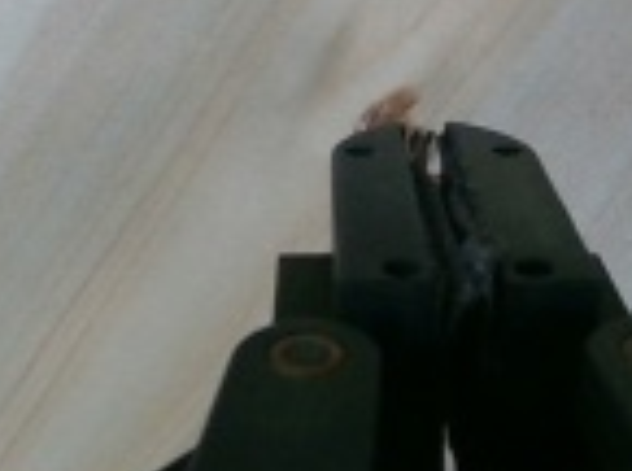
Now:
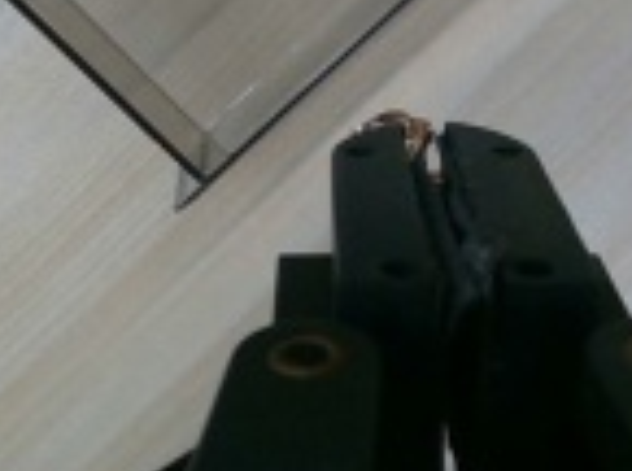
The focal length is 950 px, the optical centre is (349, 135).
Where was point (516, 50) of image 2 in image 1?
[50, 22]
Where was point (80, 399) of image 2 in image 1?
out of view
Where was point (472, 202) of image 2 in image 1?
on the gripper
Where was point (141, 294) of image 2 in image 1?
out of view
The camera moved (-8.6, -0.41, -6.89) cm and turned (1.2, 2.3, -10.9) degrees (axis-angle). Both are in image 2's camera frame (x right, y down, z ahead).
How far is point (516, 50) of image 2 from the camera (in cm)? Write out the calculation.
Match in image 1: (50, 22)
Lens distortion: small
With the camera's turn undone = (50, 22) rotated by (-1.2, -2.3, 10.9) degrees = (34, -18)
Shift in x = 34 - 516 = -482 px
Pixels from centre = 34 - 349 = -315 px
Depth = (focal length * move right - pixels from centre * move ahead) / shift = (950 * (-8.6) - (-315) * (-6.89)) / (-482) = (-8170 - 2170.35) / (-482) = -10340.35 / (-482) = 21.5 cm
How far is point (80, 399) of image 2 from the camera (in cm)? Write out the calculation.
Match in image 1: out of view, so can't triangulate
Depth by eye ~ 22.2 cm
